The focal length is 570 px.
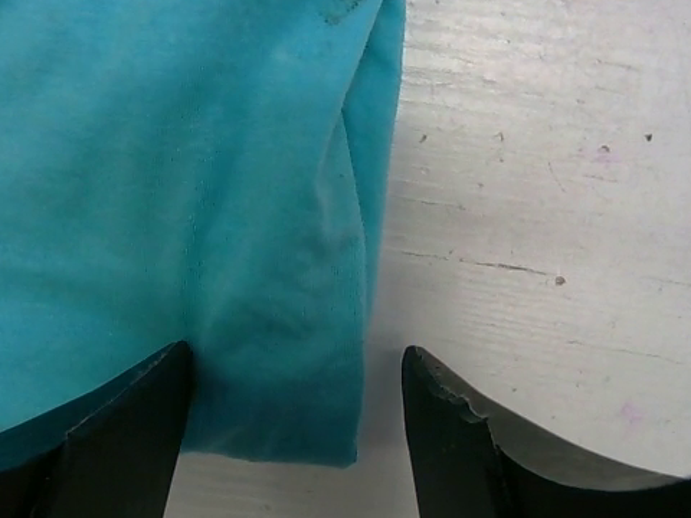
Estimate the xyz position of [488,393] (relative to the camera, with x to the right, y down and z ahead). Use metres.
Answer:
(0.040, 0.038, 0.159)

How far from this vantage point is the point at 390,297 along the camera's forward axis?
0.503 ft

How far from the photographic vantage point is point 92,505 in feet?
0.267

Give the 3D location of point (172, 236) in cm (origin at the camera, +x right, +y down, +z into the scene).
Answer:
(-4.5, -0.6, 14.3)

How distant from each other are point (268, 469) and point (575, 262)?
0.105m

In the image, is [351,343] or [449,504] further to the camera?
[351,343]

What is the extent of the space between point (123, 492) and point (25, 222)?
81 millimetres

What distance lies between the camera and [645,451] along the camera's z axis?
0.529ft

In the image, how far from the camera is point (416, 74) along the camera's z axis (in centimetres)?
14.2

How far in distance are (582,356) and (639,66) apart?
0.074 meters

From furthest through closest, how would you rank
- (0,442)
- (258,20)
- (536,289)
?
(536,289) → (258,20) → (0,442)

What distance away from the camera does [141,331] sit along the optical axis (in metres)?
0.149

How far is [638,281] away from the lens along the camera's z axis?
15.1cm

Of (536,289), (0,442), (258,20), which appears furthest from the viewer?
(536,289)

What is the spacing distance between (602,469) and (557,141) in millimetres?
94

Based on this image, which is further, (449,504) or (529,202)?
(529,202)

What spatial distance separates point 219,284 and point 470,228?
0.066 meters

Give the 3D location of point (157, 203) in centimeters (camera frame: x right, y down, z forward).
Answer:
(-4.8, -1.4, 14.2)

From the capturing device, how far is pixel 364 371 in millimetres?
158

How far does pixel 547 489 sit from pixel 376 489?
0.115 m

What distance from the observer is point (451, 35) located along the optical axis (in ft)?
0.459

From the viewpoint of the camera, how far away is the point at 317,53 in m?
0.132

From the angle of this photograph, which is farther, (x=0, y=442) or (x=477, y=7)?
(x=477, y=7)
